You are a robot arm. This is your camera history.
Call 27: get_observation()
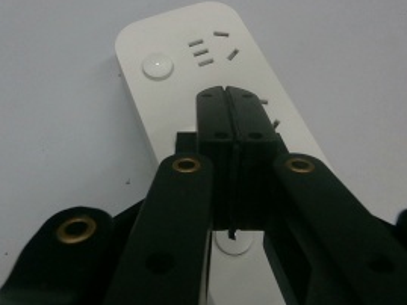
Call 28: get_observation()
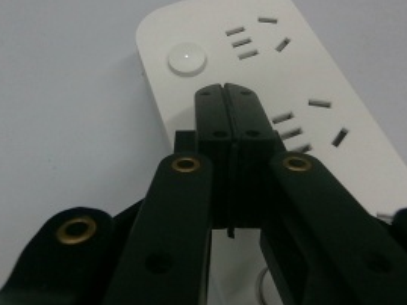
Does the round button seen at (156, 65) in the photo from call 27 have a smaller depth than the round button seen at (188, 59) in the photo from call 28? no
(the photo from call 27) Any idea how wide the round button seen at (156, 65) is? 1.4 centimeters
